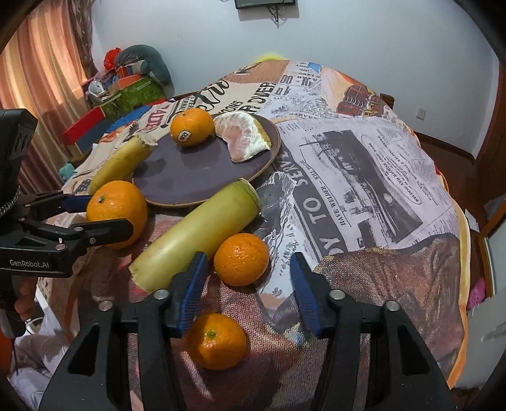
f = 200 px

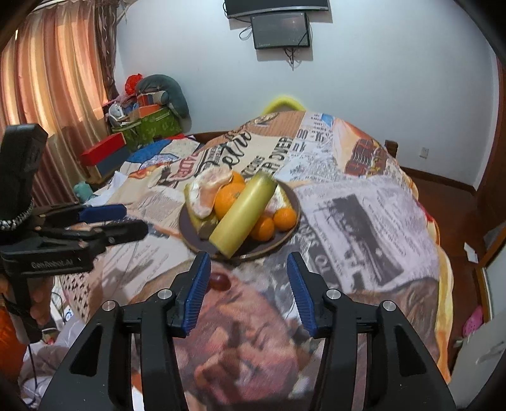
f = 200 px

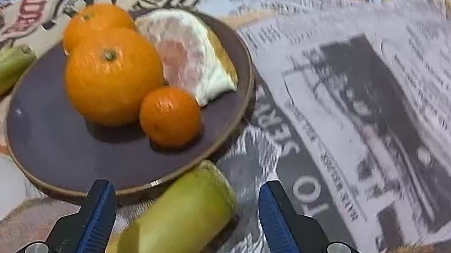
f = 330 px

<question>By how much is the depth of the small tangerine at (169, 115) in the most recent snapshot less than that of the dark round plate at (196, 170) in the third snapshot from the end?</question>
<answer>4.2 centimeters.</answer>
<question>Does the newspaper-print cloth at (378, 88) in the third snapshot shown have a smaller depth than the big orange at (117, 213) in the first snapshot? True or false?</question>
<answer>False.</answer>
